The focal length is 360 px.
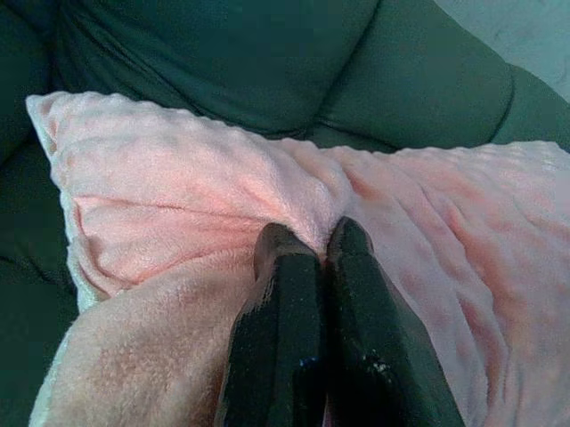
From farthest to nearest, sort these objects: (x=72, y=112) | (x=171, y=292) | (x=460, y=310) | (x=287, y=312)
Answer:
1. (x=72, y=112)
2. (x=460, y=310)
3. (x=171, y=292)
4. (x=287, y=312)

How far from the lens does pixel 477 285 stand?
5.76 inches

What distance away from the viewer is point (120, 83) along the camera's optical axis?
0.613 m

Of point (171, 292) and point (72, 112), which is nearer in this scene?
point (171, 292)

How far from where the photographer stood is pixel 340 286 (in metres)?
0.068

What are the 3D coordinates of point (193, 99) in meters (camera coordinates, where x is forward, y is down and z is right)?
(0.662, -0.217, -0.169)

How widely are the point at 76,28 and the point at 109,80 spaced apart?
9.1cm

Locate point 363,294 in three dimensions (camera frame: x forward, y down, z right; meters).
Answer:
(0.065, 0.014, 0.014)

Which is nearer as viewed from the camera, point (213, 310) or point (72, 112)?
point (213, 310)

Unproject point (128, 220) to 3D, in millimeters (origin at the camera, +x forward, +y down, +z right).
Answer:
(120, 1, -53)

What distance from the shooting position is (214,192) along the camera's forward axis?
0.112m

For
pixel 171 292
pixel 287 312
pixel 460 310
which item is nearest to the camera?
pixel 287 312

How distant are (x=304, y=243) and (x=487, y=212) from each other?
0.469 ft

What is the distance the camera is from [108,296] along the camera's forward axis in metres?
0.110

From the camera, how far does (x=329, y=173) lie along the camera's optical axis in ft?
0.409

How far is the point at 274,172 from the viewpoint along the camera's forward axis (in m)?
0.108

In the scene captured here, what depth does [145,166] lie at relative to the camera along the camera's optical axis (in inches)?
4.93

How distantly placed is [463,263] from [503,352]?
0.036 m

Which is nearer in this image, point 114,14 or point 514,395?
point 514,395

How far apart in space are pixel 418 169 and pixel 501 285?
82 millimetres

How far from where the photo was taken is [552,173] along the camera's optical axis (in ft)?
0.773

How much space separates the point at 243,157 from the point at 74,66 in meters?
0.633

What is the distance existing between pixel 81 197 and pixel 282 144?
80 mm
